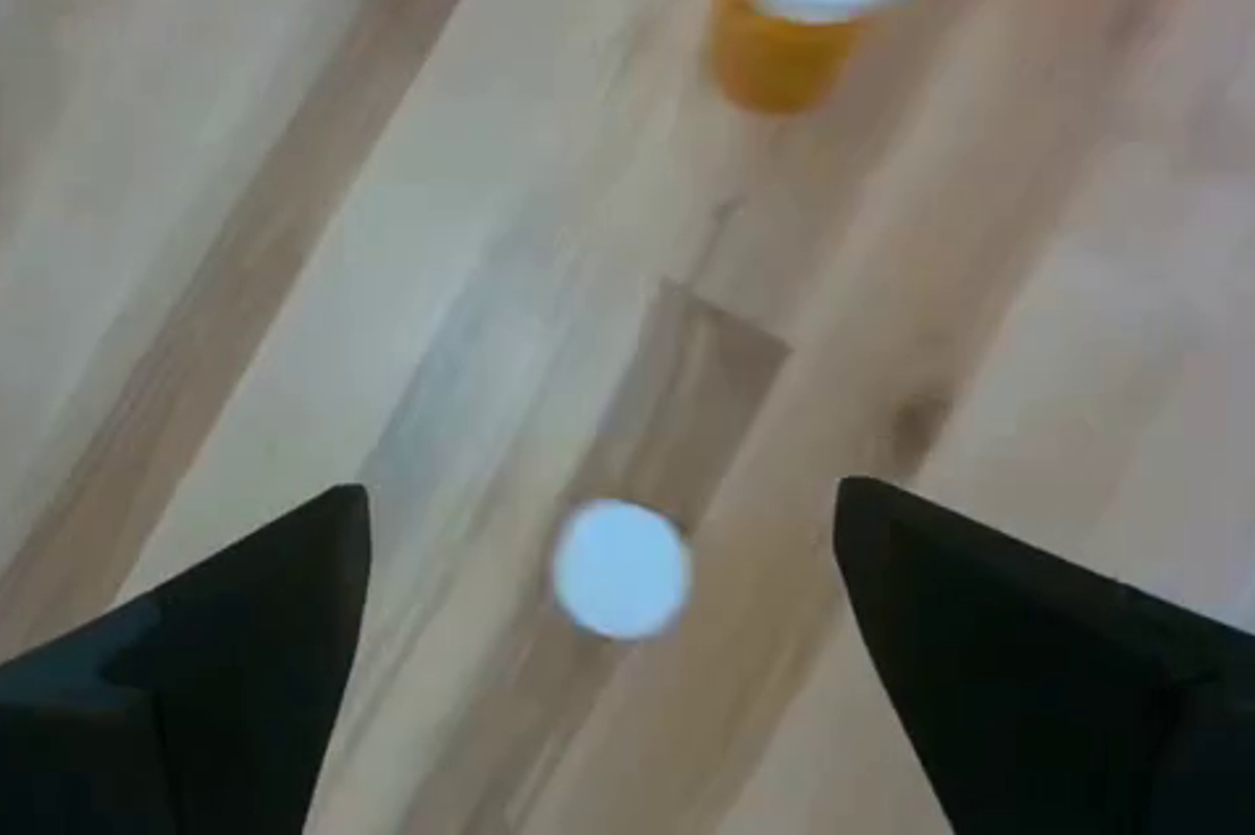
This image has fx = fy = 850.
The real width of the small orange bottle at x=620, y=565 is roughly 1.1 inches.
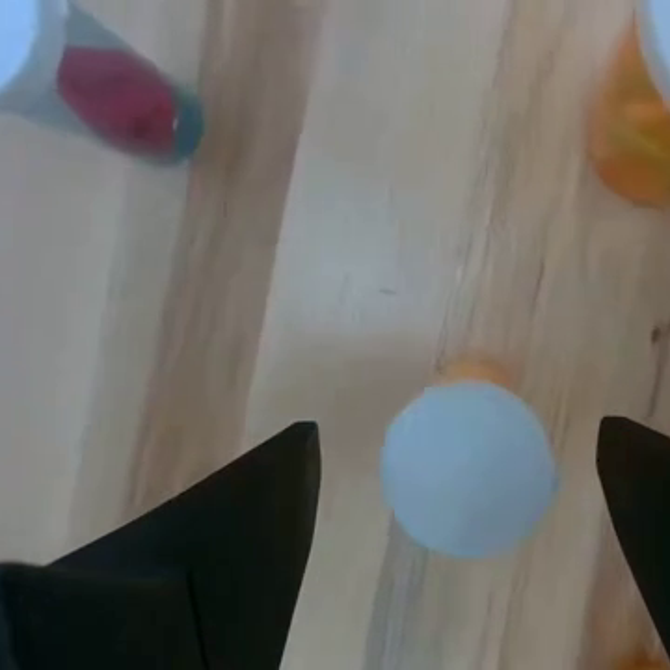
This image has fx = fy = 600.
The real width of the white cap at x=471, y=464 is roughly 1.1 inches.
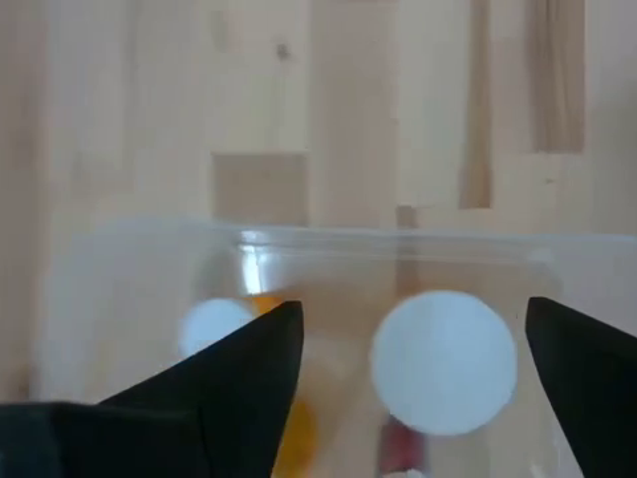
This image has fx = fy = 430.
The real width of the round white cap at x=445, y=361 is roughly 1.7 inches.
